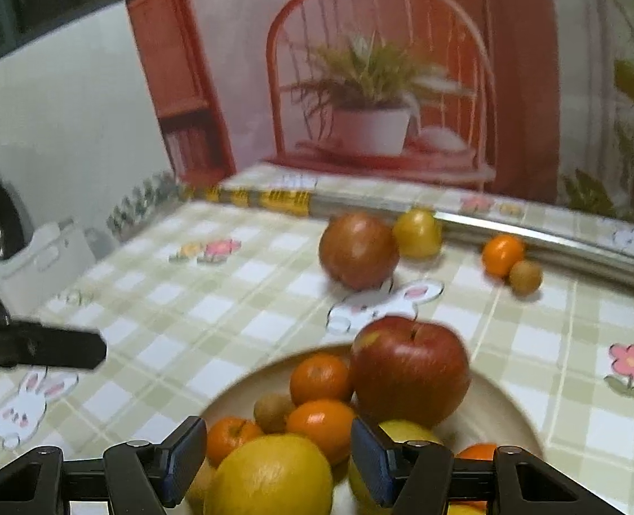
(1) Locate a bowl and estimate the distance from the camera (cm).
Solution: (507, 411), 20.0 cm
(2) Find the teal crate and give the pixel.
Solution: I can't tell, because I don't see any teal crate.
